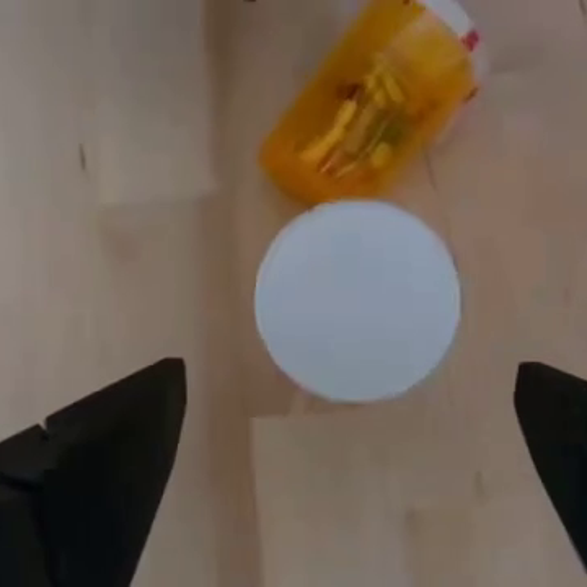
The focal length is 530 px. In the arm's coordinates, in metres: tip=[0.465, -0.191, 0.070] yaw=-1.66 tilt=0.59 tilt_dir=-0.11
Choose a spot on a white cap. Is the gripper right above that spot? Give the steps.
White cap: at (356, 300)
Where the gripper would land: (359, 392)
Error right in the image ~ -0.001 m
Error up in the image ~ 0.019 m
Image right, in the arm's axes = (cos(yaw), sin(yaw)) = (cos(-1.66), sin(-1.66)) = (-0.089, -0.996)
Image up, in the arm's axes = (-sin(yaw), cos(yaw)) = (0.996, -0.089)
Move = error right * image right + error up * image up = -0.001 * (-0.089, -0.996) + 0.019 * (0.996, -0.089) = (0.019, -0.001) m
New position = tip + move = (0.465, -0.191) + (0.019, -0.001) = (0.484, -0.192) m
Distance to move = sqrt(0.019**2 + (-0.001)**2) = 0.019 m
Lined up (within 0.02 m)? 0.019 < 0.02, so yes
